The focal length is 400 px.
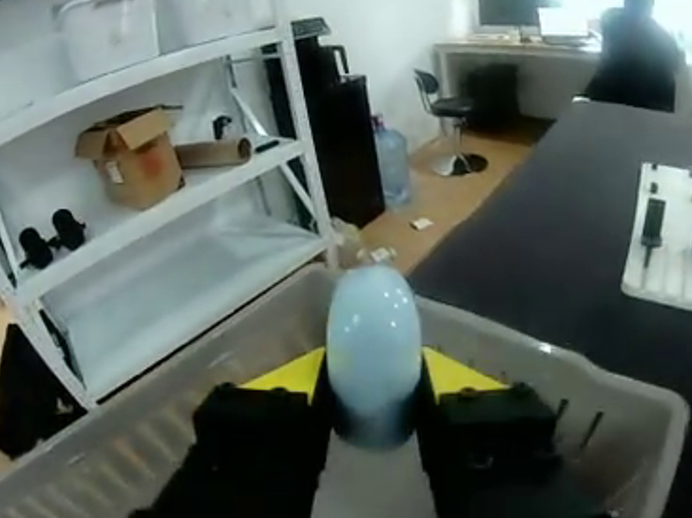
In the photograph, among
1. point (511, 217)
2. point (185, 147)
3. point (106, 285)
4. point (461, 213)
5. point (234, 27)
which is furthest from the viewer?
point (461, 213)

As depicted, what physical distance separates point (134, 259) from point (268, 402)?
1.689 m

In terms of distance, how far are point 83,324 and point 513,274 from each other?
62.41 inches

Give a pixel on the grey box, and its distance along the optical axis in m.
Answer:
(609, 405), 0.146 m

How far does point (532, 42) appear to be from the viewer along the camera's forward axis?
1885 mm

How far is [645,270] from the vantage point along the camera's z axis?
0.281m

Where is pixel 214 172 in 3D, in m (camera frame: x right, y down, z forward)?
(-0.432, -0.271, 1.218)

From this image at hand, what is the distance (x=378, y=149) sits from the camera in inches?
72.69

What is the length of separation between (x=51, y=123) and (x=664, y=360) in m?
1.631

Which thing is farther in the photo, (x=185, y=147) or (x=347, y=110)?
(x=347, y=110)

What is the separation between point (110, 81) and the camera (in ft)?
2.720

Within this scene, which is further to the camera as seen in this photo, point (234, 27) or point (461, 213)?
point (461, 213)

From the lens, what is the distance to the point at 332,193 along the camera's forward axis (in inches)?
68.18

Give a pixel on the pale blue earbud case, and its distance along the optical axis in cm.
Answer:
(372,332), 10.4 cm

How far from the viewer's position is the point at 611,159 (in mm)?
480

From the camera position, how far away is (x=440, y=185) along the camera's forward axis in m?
2.119

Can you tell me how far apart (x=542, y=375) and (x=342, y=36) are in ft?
6.780

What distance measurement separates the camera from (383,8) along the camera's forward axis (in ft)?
6.348

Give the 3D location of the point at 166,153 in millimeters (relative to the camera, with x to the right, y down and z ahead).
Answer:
(-542, -299, 1074)
